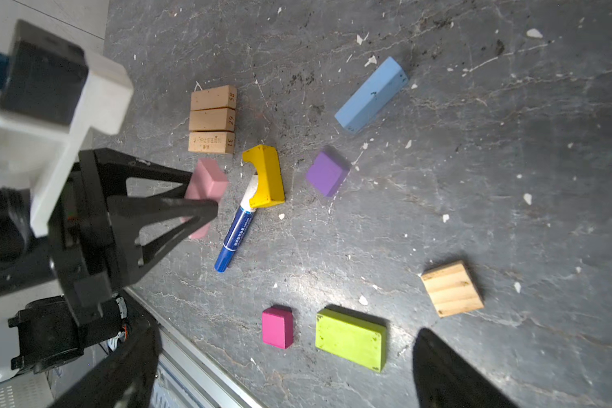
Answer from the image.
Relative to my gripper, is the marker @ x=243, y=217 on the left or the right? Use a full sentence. Aligning the TCP with the marker @ x=243, y=217 requires a shift to the left.
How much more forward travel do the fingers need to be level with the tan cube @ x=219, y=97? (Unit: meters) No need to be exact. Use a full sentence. The approach depth from the fingertips to the tan cube @ x=219, y=97 is about 0.29 meters.
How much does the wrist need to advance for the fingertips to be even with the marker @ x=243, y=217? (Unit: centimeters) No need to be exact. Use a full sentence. In the gripper's forward direction, the gap from the tips to the marker @ x=243, y=217 measures 20 centimeters.
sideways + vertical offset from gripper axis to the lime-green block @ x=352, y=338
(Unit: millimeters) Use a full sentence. To center the lime-green block @ x=352, y=338 on the tool axis, the gripper moves 59 millimeters to the right and 129 millimeters down.
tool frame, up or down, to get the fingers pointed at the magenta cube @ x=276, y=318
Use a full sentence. For pointing at the magenta cube @ x=276, y=318, the required vertical shift in the gripper's frame is down.
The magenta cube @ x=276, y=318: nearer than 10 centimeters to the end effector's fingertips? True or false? false
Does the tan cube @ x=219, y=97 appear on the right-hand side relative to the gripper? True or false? false
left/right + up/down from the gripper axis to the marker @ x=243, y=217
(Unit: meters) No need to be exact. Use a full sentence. The sideways and vertical offset from the gripper's axis to the marker @ x=243, y=217 is 0.05 meters to the left and 0.08 meters down.
